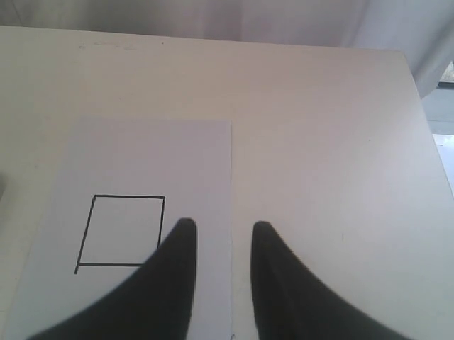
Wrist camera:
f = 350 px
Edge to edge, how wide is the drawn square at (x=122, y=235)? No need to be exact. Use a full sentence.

The true width of the drawn square at (x=122, y=235) is 9 centimetres.

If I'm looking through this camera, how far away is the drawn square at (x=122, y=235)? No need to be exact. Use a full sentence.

Relative to the camera, the drawn square at (x=122, y=235) sits at a depth of 40 centimetres.

